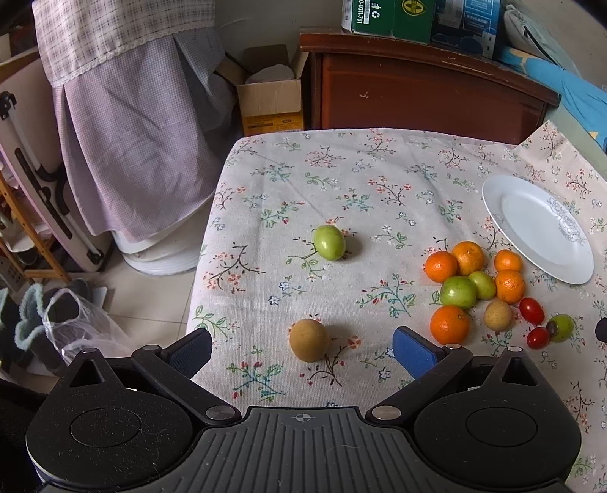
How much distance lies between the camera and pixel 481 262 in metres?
0.229

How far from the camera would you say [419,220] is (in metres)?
0.295

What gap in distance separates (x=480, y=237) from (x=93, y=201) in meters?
0.693

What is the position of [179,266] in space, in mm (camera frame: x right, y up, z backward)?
(-308, -11, -650)

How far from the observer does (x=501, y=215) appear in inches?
11.40

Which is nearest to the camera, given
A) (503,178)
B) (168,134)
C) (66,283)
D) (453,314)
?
(453,314)

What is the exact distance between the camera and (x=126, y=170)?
444mm

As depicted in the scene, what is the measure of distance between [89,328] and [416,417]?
1.798 feet

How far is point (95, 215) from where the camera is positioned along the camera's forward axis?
509 millimetres

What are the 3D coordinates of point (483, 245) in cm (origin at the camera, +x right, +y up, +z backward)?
(20.0, 1.8, -27.1)

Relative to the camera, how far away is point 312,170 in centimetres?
35.6

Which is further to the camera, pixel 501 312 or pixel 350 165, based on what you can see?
pixel 350 165

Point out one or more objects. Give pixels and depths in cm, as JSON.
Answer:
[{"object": "green fruit", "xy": [329, 242], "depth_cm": 24.6}, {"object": "flowery tablecloth", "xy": [379, 182], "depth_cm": 34.1}, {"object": "brown fruit", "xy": [308, 339], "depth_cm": 18.4}]

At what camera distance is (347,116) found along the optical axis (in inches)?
15.89

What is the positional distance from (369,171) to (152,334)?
549 mm

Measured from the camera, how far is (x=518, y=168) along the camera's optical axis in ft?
1.261

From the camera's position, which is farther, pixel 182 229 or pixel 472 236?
pixel 182 229

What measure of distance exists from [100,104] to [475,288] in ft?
1.952
